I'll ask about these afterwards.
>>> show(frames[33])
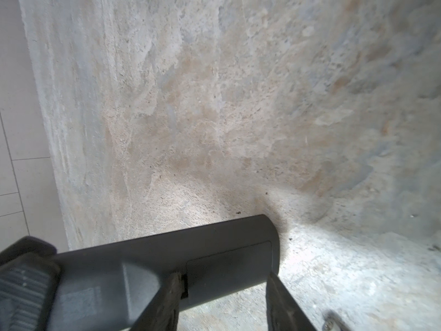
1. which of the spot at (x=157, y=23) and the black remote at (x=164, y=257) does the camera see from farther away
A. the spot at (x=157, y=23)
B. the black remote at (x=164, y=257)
A.
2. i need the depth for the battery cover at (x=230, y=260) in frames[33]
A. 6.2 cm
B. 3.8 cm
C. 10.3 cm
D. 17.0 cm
C.
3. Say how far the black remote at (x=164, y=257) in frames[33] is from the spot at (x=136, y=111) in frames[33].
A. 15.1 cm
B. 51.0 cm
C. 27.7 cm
A.
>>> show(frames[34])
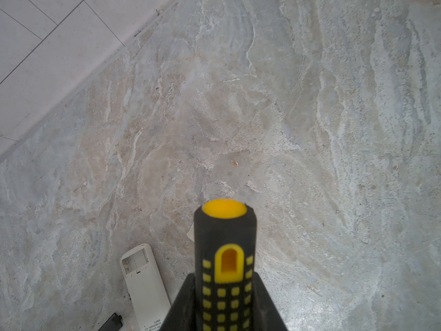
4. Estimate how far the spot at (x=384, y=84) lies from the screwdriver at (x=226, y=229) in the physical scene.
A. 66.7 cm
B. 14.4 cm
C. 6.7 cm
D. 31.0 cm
D.
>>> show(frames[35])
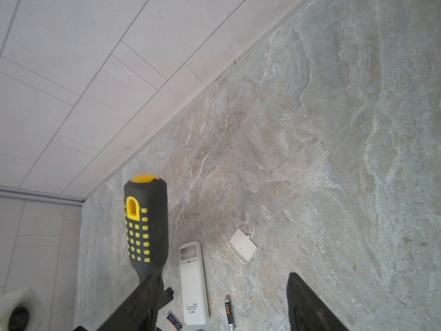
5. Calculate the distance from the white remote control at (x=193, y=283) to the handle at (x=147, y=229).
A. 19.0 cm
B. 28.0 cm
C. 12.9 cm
B.
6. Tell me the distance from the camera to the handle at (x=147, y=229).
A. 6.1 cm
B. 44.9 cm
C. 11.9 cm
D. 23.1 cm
C.
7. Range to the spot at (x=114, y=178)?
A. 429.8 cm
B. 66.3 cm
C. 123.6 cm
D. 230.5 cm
B.
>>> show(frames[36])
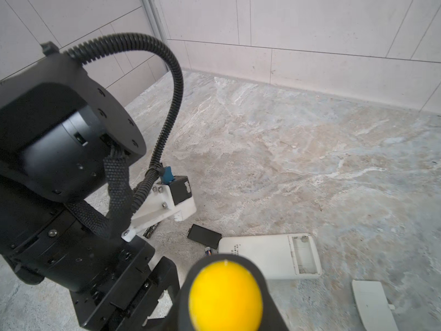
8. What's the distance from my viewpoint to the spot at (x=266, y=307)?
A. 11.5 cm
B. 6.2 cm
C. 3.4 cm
B.
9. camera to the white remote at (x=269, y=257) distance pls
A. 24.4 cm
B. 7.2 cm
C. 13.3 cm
A.
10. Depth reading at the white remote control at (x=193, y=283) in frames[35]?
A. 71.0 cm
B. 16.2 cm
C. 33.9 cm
C.
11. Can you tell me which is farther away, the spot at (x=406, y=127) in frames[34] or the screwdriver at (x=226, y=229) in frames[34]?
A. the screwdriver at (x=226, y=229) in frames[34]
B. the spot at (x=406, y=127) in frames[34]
B.
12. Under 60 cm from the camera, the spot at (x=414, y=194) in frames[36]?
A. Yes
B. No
A.
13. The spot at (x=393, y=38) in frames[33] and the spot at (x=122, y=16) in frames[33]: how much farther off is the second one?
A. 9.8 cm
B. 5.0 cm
A.
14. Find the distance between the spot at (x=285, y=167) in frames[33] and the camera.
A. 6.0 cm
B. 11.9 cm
B.
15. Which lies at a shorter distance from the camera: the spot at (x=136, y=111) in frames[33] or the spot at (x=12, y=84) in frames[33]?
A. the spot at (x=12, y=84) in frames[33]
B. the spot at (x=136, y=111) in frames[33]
B.
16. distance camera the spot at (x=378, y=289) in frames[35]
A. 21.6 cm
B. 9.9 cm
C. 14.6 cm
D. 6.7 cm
A.
